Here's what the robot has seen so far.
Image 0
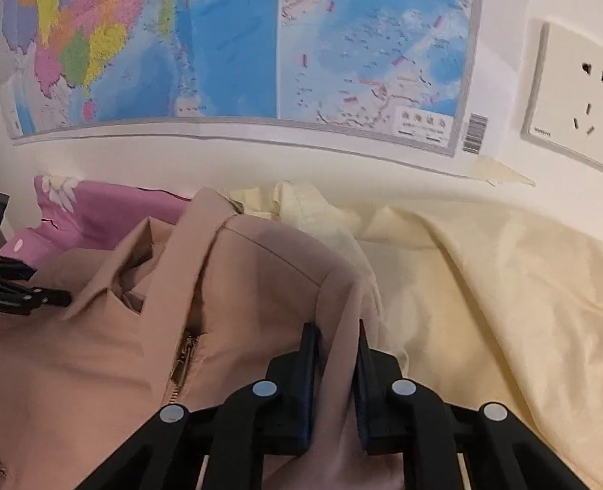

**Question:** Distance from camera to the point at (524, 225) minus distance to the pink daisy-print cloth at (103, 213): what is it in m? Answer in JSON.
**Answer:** {"estimate_m": -0.227}

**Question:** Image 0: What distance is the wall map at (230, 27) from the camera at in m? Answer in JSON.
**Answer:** {"estimate_m": 0.182}

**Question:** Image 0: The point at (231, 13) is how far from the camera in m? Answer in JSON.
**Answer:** {"estimate_m": 0.174}

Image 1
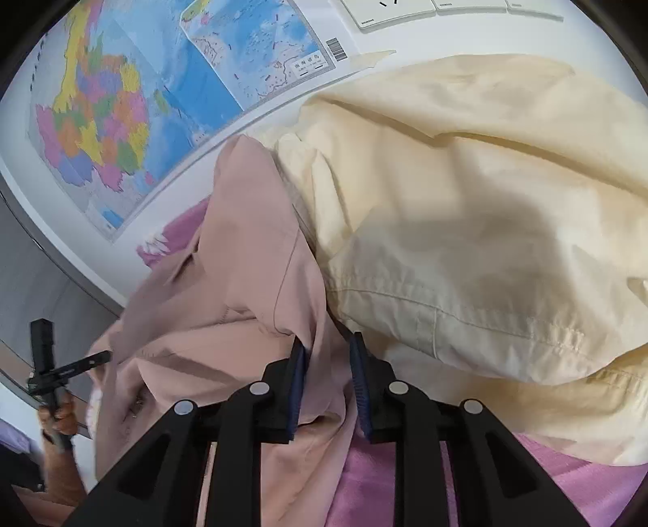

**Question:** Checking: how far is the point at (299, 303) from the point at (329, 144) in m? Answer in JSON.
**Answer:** {"estimate_m": 0.111}

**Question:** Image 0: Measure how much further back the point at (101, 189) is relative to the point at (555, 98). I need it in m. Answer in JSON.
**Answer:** {"estimate_m": 0.226}

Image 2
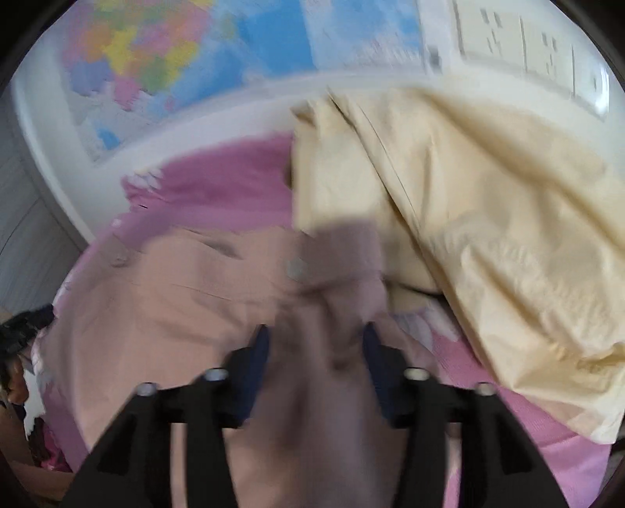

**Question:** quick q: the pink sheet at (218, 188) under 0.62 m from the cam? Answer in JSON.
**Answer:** {"estimate": true}

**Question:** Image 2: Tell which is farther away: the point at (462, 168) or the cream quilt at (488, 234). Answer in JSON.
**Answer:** {"estimate": "point at (462, 168)"}

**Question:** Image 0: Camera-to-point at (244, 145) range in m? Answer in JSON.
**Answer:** {"estimate_m": 0.247}

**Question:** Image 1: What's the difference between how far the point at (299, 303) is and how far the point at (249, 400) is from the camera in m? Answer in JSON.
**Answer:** {"estimate_m": 0.048}

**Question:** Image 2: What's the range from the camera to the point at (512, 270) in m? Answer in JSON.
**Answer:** {"estimate_m": 0.096}

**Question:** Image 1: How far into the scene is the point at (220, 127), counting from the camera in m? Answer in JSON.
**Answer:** {"estimate_m": 0.280}

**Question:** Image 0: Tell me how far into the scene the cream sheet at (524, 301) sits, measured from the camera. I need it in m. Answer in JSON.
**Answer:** {"estimate_m": 0.111}

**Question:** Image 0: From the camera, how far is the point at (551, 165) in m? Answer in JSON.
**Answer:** {"estimate_m": 0.154}

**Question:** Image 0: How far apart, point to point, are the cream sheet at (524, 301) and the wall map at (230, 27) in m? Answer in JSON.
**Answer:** {"estimate_m": 0.259}

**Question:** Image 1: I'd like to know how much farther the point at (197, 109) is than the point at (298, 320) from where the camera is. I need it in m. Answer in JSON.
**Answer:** {"estimate_m": 0.144}

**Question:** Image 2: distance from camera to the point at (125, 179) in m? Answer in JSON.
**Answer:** {"estimate_m": 0.470}

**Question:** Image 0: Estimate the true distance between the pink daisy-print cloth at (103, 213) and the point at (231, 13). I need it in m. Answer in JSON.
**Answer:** {"estimate_m": 0.328}

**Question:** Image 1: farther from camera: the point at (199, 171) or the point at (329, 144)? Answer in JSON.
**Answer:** {"estimate": "point at (199, 171)"}

